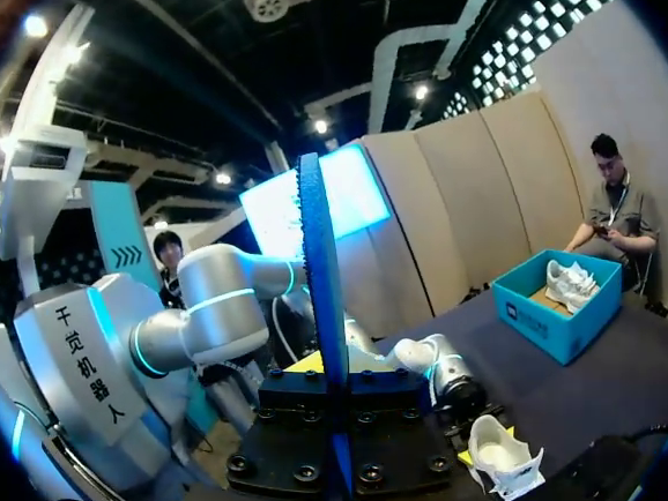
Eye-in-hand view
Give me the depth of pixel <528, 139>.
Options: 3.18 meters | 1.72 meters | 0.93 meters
1.72 meters
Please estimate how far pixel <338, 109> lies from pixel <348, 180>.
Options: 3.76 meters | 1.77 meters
3.76 meters
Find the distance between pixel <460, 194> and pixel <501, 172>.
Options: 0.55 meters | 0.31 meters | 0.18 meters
0.55 meters
